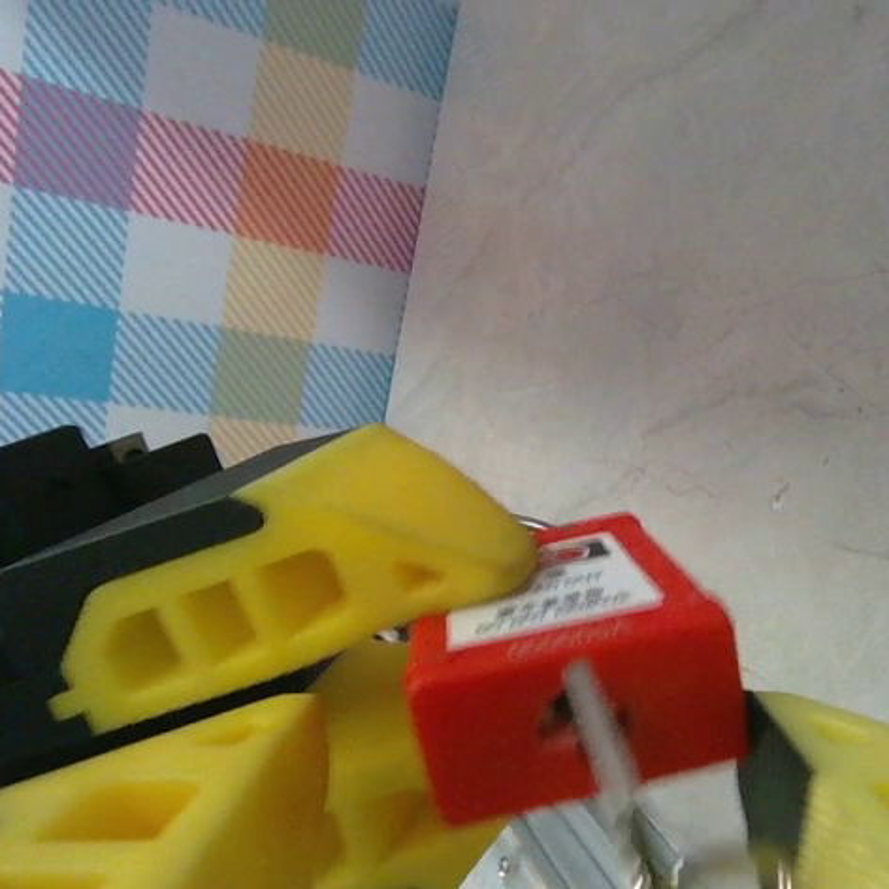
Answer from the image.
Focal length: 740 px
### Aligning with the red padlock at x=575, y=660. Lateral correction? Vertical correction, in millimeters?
right 5, then up 17

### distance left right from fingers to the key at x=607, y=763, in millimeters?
right 8

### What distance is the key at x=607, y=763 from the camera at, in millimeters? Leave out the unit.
76

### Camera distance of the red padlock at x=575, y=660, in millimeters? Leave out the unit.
80

